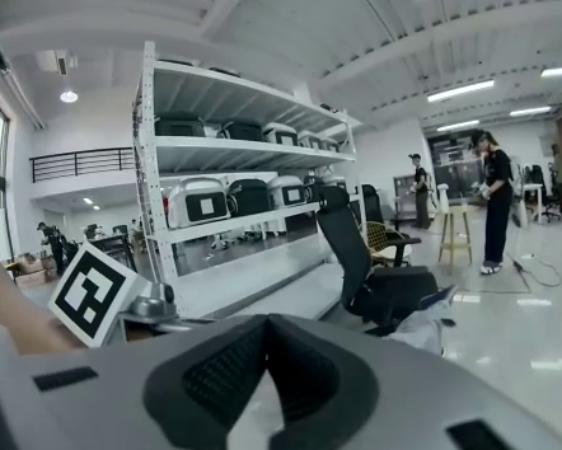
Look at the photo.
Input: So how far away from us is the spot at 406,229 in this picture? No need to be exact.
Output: Roughly 13 ft from the viewpoint.
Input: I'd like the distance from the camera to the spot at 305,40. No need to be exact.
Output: It's about 6 ft away.
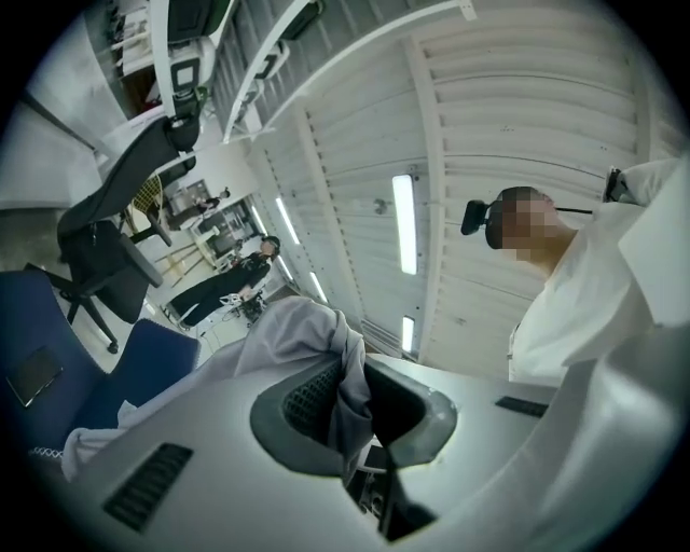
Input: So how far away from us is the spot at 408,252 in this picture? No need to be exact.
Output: Roughly 6 ft from the viewpoint.
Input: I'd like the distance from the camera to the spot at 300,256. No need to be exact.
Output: It's about 17 ft away.
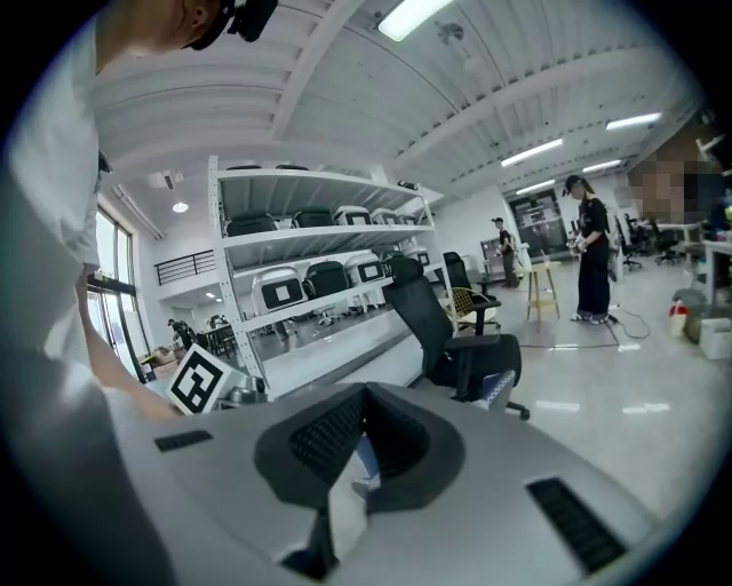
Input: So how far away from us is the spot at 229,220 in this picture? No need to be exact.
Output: Roughly 3 ft from the viewpoint.
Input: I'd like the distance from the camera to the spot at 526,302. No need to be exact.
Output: It's about 8 ft away.
